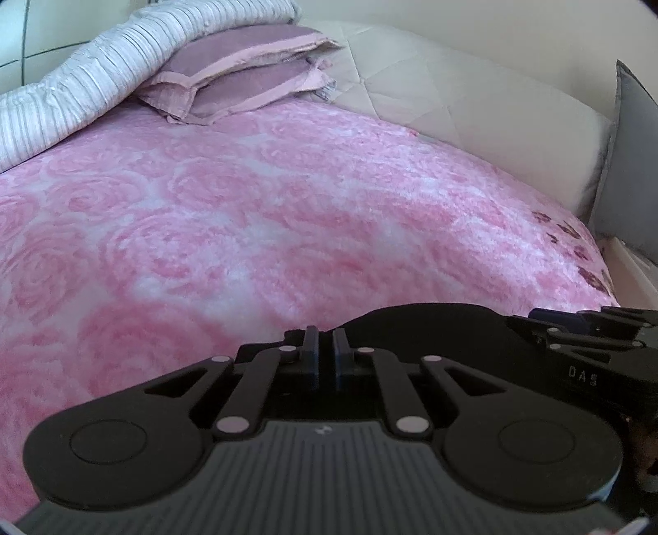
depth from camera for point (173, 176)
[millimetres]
327 mm.
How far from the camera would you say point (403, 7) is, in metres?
0.678 m.
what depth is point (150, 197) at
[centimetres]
28.5 cm.
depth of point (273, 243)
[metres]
0.258 m.
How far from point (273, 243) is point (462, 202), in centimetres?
28.0 cm.
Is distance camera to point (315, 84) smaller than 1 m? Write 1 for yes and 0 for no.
1
